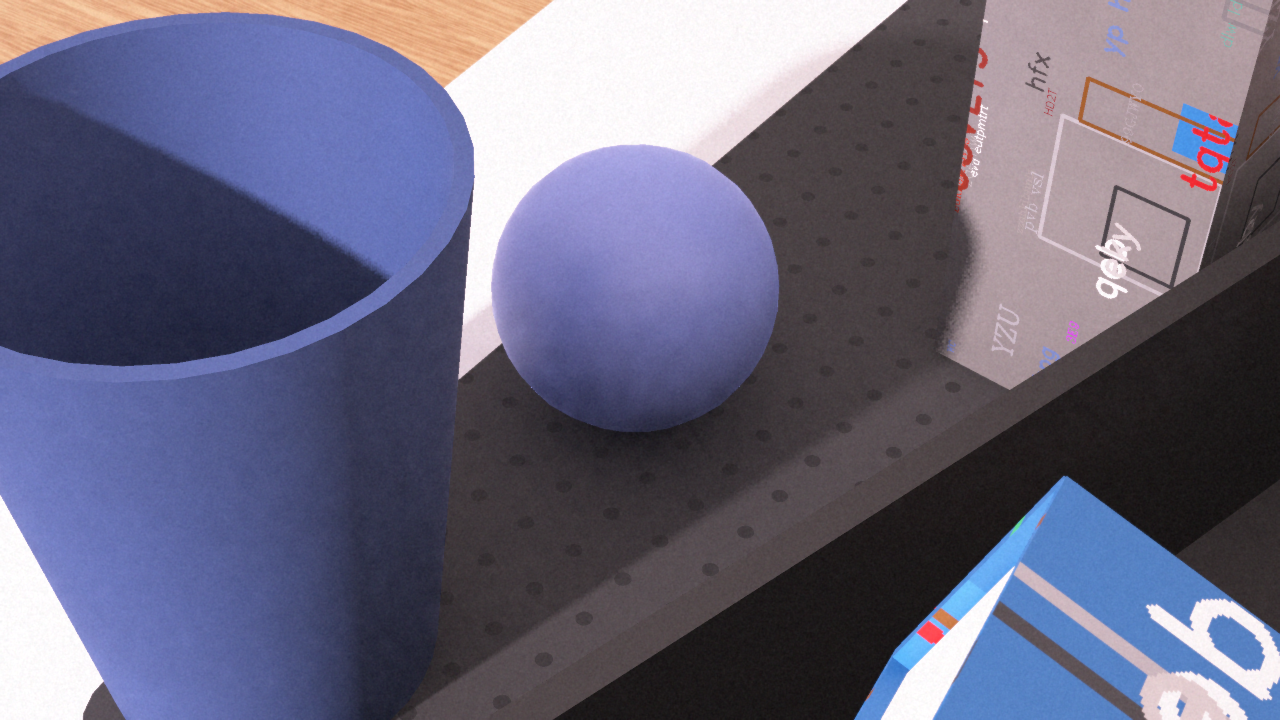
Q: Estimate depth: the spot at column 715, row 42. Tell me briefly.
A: Depth: 19.1 in.
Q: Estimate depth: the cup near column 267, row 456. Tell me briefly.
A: Depth: 10.1 in.
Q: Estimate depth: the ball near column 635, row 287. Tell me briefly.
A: Depth: 13.5 in.
